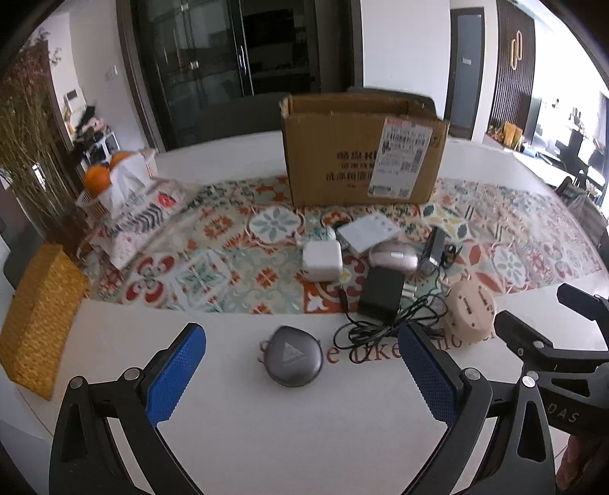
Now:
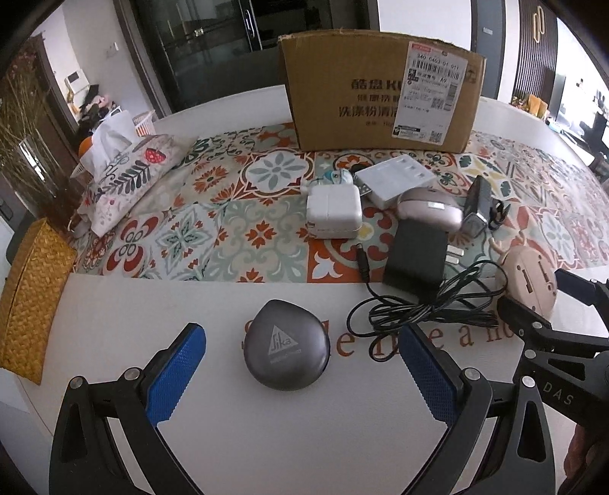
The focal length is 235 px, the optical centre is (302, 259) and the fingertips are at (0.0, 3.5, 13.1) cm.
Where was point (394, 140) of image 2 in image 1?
[369, 198]
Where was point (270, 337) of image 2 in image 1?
[283, 350]
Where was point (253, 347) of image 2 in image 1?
[271, 357]
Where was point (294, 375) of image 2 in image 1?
[300, 375]
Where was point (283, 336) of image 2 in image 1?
[292, 349]
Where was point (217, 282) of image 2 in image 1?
[235, 314]
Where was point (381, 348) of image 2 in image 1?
[357, 355]
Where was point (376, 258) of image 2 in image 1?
[353, 295]
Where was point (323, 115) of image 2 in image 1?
[313, 180]
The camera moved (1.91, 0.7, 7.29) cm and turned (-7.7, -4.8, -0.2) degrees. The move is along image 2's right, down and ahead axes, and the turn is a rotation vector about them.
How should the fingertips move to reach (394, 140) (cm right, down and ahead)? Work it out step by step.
Match in image 1: (369, 198)
Lens distortion: too large to triangulate
Estimated depth ≈ 24.5 cm
Right of the camera ≈ 11.4 cm
Down from the camera ≈ -14.6 cm
From the fingertips = (right, down, depth) - fingertips = (11.4, -14.6, 24.5) - (0.0, 3.5, 13.1) = (11.4, -18.1, 11.4) cm
Is that point where the fingertips would close? no
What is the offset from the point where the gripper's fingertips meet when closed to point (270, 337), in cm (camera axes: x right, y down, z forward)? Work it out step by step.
Match in image 1: (283, 350)
Lens distortion: small
Corrected for the turn = (283, 350) rotated by (7.7, 4.8, 0.2) degrees = (303, 315)
Parallax in x = 303 - 270 = 33 px
Pixels from centre = 303 - 302 = 1 px
Depth = (focal length × move right - pixels from centre × move ahead) / parallax = (235 × 1.91 - 1 × 7.29) / 33 = (448.85 - 7.29) / 33 = 441.56 / 33 = 13.4 cm
Right of the camera ≈ -1.9 cm
Down from the camera ≈ 4.7 cm
From the fingertips = (right, down, depth) - fingertips = (-1.9, 4.7, 13.4) - (0.0, 3.5, 13.1) = (-1.9, 1.2, 0.3) cm
Is that point where the fingertips would close? maybe
